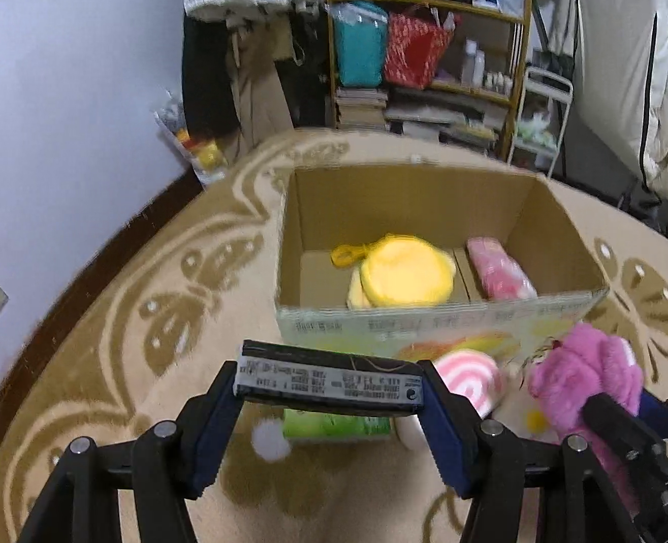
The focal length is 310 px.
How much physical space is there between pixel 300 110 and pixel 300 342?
3.795ft

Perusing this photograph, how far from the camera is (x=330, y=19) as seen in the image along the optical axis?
81.2cm

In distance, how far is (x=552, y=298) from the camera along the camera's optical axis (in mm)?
164

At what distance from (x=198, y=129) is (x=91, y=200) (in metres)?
0.465

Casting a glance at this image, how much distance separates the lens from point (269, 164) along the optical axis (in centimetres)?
52.3

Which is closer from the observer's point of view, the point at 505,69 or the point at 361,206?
the point at 361,206

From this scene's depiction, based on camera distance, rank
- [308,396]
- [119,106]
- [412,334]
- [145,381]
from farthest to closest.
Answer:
[119,106]
[145,381]
[412,334]
[308,396]

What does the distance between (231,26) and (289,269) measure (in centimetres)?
100.8

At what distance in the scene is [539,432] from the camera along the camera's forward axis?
0.168 meters

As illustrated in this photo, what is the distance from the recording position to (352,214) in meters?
0.293

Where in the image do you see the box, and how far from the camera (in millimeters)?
(434, 320), 171 millimeters

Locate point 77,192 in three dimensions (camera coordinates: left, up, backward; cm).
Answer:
(85.4, 27.9, -76.5)

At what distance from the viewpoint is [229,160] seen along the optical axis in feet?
3.707

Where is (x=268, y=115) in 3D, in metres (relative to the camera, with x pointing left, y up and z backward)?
(0.245, 0.594, -1.068)

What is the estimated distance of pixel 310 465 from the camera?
199 millimetres

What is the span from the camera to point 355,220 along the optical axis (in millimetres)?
299

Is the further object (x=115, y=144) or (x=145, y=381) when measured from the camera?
(x=115, y=144)

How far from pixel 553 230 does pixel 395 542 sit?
292 millimetres

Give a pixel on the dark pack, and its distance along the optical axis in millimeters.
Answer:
(330, 386), 95 millimeters
